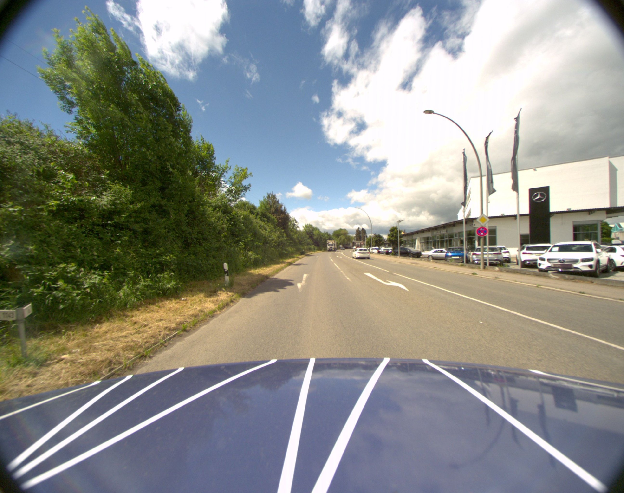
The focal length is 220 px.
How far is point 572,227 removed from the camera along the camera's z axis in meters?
25.6

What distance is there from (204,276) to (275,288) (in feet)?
9.65

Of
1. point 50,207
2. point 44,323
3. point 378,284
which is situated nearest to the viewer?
point 44,323

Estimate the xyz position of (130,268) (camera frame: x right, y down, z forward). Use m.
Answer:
(-5.29, 0.56, 6.35)

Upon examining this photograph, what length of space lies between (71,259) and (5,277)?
4.11ft

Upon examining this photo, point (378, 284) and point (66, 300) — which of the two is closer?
point (66, 300)

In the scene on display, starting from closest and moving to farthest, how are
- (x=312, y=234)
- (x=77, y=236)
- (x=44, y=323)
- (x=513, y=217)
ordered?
(x=44, y=323)
(x=77, y=236)
(x=513, y=217)
(x=312, y=234)

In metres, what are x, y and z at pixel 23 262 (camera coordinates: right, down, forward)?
(-5.31, 0.26, 4.02)

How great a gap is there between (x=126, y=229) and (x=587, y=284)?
55.0 ft

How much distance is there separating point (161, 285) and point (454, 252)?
71.6 feet

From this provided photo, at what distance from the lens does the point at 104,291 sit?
530 centimetres

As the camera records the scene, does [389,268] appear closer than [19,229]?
No

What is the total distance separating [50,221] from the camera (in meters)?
5.43

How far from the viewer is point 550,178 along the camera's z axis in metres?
26.3

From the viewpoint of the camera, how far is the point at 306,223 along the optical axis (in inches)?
2827

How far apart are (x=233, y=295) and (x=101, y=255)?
3732 mm

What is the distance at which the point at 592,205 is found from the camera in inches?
968

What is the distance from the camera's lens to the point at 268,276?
11.4m

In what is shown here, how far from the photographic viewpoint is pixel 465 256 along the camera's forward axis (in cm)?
1788

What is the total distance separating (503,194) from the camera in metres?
28.6

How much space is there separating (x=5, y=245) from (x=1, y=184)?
225 centimetres

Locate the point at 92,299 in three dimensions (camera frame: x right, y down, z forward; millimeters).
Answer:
(-4740, 1081, 4700)
